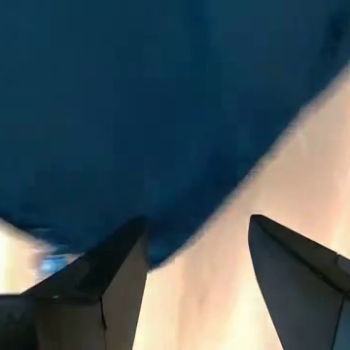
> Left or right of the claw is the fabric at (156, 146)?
left
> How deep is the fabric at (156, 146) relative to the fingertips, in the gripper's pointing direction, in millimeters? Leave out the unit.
89
